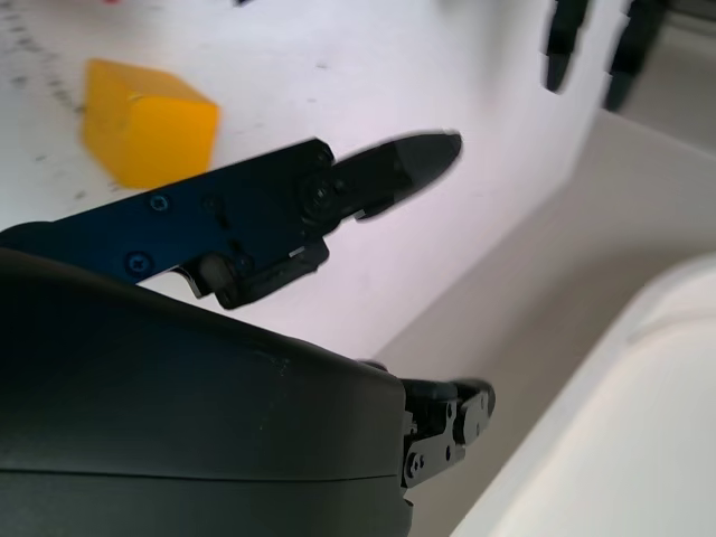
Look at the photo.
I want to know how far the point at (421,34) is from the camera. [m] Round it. ~0.38 m
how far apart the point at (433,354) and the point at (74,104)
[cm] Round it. ~92 cm
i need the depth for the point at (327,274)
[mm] ~500 mm
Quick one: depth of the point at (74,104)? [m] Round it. ~0.22 m
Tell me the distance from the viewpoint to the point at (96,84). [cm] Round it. ~21 cm
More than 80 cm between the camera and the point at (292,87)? No
